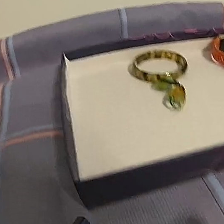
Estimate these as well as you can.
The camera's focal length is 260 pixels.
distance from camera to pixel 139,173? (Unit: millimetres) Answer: 151
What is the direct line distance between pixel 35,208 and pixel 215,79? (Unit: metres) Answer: 0.218
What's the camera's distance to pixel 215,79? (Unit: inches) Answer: 10.3
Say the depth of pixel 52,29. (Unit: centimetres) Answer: 35.1
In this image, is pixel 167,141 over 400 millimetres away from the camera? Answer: No
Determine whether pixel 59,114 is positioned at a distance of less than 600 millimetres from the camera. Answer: Yes
